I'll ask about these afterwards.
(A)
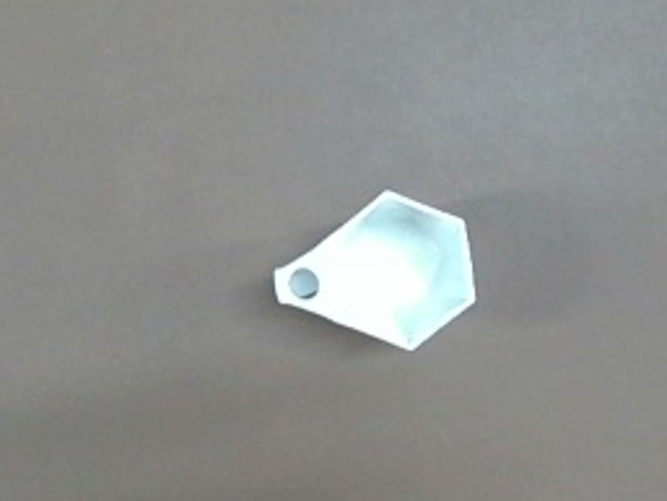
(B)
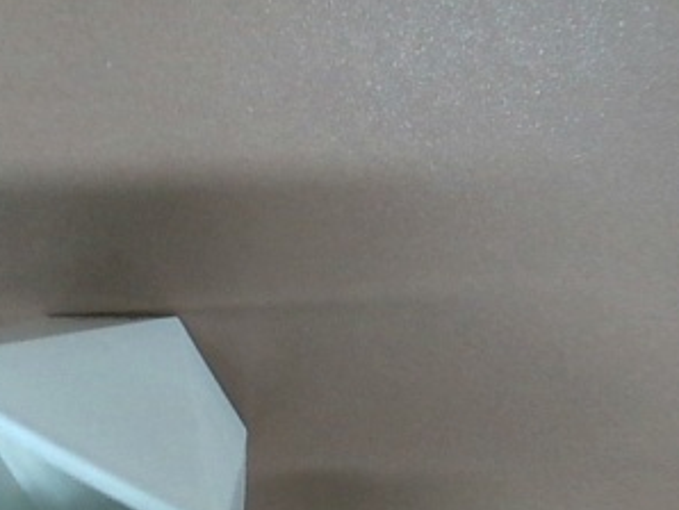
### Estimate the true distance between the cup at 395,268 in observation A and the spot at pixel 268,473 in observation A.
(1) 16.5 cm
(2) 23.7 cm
(1)

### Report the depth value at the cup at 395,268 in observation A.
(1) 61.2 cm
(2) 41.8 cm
(1)

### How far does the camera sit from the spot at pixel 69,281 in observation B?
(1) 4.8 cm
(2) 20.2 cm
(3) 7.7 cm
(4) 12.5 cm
(2)

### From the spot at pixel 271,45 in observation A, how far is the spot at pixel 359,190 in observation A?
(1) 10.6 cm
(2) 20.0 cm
(1)

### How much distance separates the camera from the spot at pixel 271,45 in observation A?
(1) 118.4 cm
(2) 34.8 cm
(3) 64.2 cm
(3)

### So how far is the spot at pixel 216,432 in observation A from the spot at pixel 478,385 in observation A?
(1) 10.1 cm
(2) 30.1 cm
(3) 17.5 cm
(3)

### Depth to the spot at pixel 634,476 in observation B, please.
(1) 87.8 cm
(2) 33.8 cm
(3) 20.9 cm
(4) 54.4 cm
(3)

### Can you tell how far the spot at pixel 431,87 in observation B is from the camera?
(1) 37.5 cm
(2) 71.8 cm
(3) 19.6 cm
(3)

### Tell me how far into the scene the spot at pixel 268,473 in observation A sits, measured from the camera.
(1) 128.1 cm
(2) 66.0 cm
(2)

